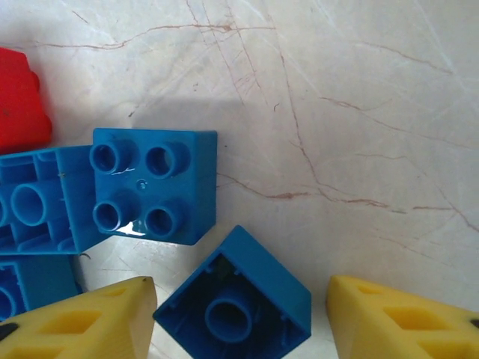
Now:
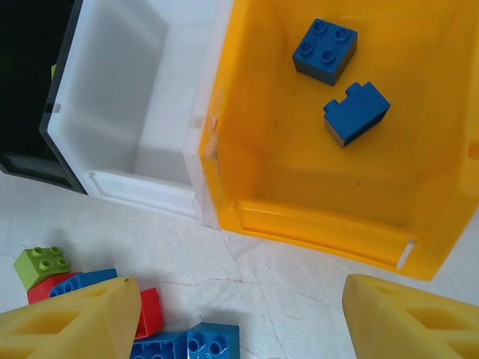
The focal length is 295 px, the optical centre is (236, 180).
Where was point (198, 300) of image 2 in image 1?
[126, 80]
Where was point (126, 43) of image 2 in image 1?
out of view
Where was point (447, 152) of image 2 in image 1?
out of view
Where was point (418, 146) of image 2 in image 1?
out of view
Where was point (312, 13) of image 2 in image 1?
out of view
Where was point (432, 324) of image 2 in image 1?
on the gripper
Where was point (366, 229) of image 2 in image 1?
out of view
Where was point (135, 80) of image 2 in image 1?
out of view
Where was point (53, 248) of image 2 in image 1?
out of view
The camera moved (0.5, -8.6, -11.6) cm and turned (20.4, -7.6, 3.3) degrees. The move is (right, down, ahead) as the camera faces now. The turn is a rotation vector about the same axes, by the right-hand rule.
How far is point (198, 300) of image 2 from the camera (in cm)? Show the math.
Match in image 1: (126, 80)
Lens distortion: small
Without the rotation = (126, 80) rotated by (-20.4, 7.6, -3.3) degrees = (171, 195)
Disparity in y = 195 − 300 = -105 px
Pixels from centre = 195 − 180 = 15 px
Depth = (focal length × move down − pixels from centre × move ahead) ÷ disparity = (295 × (-8.6) − 15 × (-11.6)) ÷ (-105) = (-2537 − (-174)) ÷ (-105) = -2363 ÷ (-105) = 22.5 cm
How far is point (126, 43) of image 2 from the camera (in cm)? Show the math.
Match in image 1: out of view, so can't triangulate
Depth ≈ 23.4 cm
